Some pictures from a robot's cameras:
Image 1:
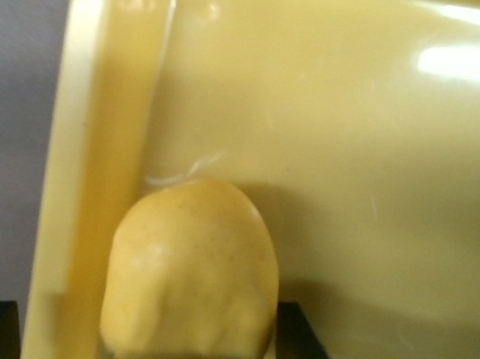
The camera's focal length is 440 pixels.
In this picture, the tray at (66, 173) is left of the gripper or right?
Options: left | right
left
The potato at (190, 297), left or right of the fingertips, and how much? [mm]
15 millimeters to the right
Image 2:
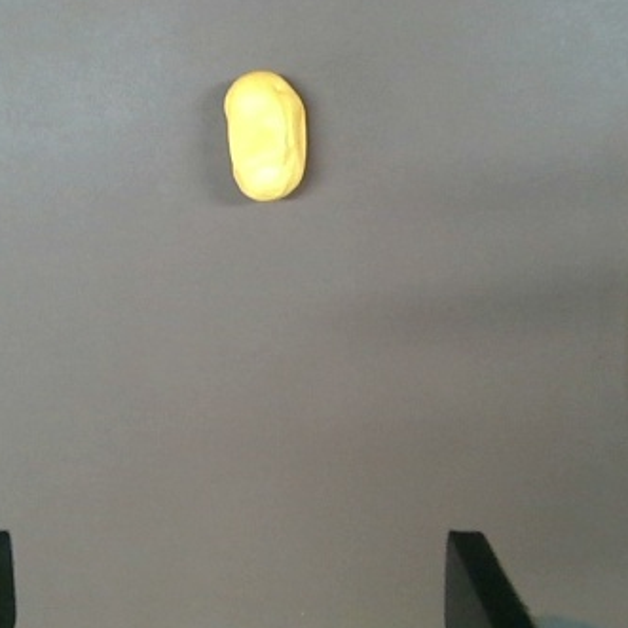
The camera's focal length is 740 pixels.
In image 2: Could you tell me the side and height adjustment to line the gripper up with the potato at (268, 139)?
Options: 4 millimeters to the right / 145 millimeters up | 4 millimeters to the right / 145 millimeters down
4 millimeters to the right / 145 millimeters up
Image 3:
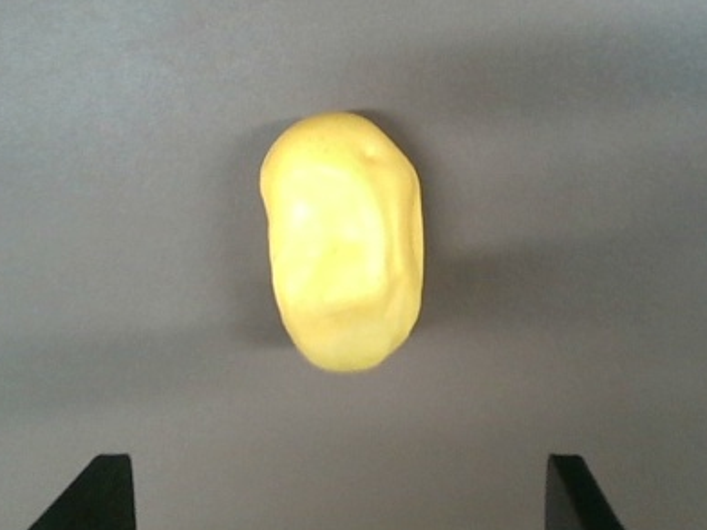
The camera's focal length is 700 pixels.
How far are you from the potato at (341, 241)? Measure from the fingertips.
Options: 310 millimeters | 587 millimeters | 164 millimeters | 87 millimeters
87 millimeters
